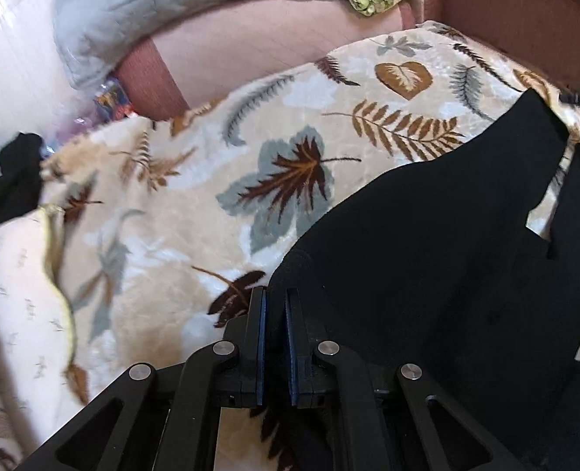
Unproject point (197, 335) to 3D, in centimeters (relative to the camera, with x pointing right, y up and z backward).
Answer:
(-6.3, -7.0, -16.8)

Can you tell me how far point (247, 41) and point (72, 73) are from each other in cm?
34.2

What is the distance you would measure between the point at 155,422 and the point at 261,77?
22.62 inches

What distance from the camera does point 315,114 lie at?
1.122ft

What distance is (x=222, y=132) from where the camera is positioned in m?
0.354

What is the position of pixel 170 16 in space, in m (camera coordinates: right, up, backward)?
(-0.208, 0.397, -0.324)

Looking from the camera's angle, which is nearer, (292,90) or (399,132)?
(399,132)

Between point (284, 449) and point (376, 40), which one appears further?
point (376, 40)

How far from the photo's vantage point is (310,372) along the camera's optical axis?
6.9 cm

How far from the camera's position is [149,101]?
416mm

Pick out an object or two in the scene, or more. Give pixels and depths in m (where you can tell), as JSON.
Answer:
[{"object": "pink mattress", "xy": [258, 49], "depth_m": 0.439}, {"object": "brown headboard", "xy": [516, 13]}, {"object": "black pants", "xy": [442, 227], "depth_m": 0.177}]

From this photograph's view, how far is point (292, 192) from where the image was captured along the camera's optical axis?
0.265 meters

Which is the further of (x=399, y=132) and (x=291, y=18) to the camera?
(x=291, y=18)

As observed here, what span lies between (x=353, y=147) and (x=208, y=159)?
0.181 meters

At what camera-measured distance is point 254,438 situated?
0.129 meters

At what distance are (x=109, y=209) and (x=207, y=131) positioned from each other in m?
0.182

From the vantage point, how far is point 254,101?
0.395 metres

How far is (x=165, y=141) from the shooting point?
381 mm
